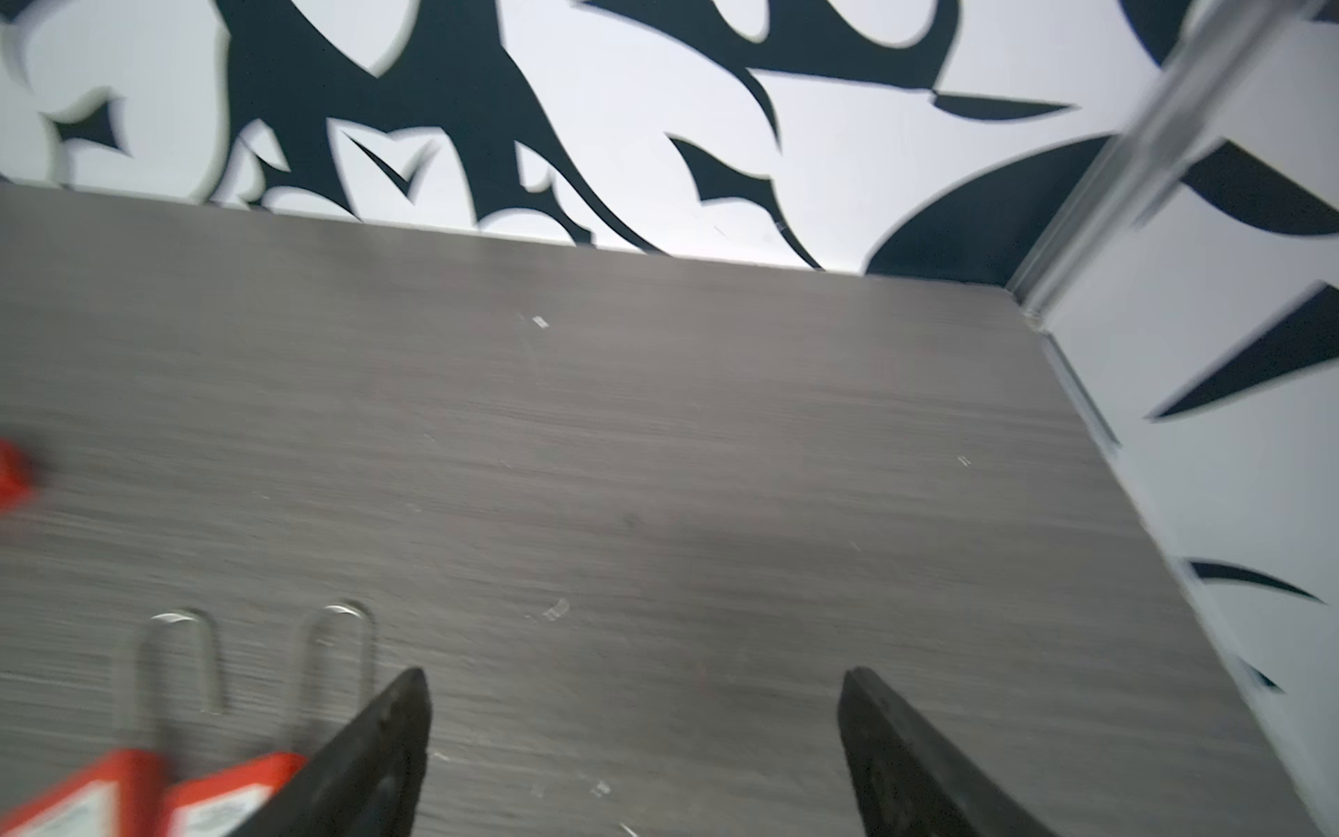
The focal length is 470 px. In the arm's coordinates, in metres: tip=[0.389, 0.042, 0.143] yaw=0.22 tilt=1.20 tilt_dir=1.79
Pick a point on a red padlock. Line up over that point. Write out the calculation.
Red padlock: at (206, 806)
Spot straight below the gripper: (634, 783)
Gap right in the image ≈ -0.165 m
Gap up in the image ≈ -0.007 m
Image right, in the arm's axes = (cos(yaw), sin(yaw)) = (cos(0.22), sin(0.22)) = (0.976, 0.218)
Image up, in the arm's axes = (-sin(yaw), cos(yaw)) = (-0.218, 0.976)
Move = gap right × image right + gap up × image up = -0.165 × (0.976, 0.218) + (-0.007) × (-0.218, 0.976) = (-0.160, -0.043) m
Target = tip + move = (0.389, 0.042) + (-0.160, -0.043) = (0.229, -0.001) m
Length of the move = √((-0.160)² + (-0.043)²) = 0.166 m
Lined up before the move (within 0.02 m)? 0.166 ≥ 0.02, so no
